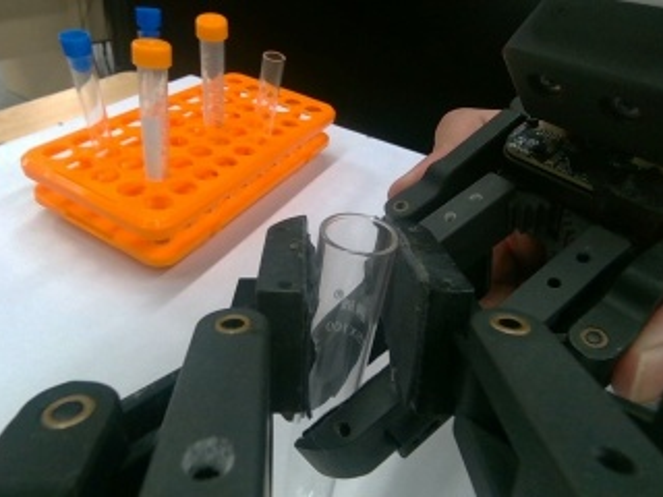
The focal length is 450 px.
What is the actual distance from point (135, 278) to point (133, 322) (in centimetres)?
3.7

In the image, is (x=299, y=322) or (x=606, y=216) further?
(x=606, y=216)

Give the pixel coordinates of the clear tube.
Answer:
(347,301)

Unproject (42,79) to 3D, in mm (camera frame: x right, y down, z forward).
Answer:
(-1173, -686, 1731)

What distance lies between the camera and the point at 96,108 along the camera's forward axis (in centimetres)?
27.5

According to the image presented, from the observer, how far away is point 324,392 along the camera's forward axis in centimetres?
9.9

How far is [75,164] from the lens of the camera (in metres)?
0.29

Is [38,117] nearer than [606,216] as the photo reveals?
No

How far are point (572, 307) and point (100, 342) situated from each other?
22.8cm

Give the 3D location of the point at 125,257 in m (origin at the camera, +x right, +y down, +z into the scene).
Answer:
(-0.138, 0.006, 0.292)

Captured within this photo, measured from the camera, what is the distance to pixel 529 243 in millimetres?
156

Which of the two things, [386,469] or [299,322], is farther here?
[386,469]

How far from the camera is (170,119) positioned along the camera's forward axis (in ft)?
1.16

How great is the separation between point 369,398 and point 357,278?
0.03 m

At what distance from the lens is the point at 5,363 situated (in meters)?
0.22

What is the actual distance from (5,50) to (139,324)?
166.5cm

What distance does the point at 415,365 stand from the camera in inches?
3.23

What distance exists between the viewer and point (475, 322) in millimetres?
73

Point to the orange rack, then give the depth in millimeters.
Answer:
[181,187], 287 millimeters
